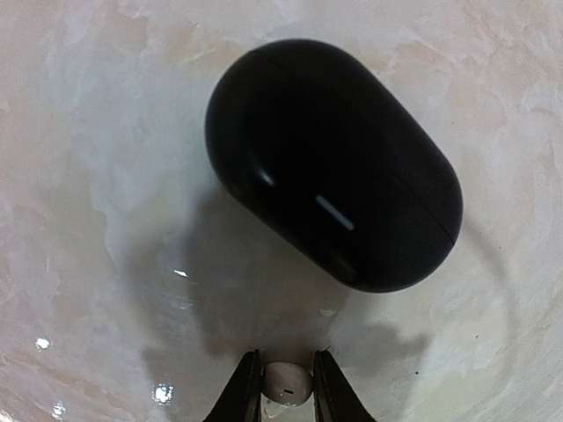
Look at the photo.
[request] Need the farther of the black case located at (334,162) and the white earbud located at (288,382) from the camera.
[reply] the white earbud
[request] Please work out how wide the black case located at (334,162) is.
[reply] about 1.5in
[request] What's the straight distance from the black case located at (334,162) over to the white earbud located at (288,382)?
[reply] about 2.9in
